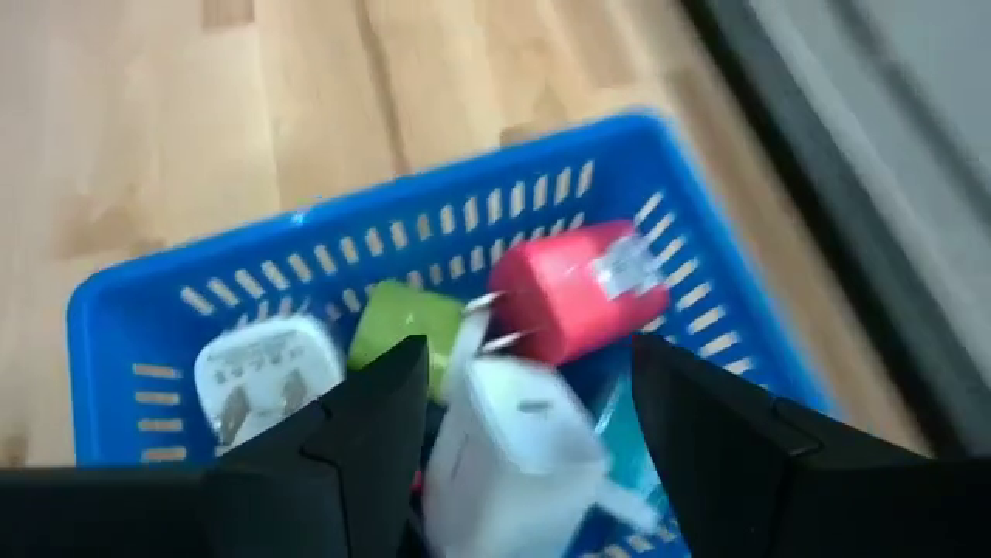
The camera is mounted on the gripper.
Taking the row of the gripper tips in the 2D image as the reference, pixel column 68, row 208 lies above it.
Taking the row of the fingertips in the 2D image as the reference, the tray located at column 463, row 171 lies above it.
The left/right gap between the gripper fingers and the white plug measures 6 centimeters left.
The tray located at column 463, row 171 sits 5 centimeters from the gripper's fingertips.
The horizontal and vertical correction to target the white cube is 1 centimeter left and 1 centimeter down.
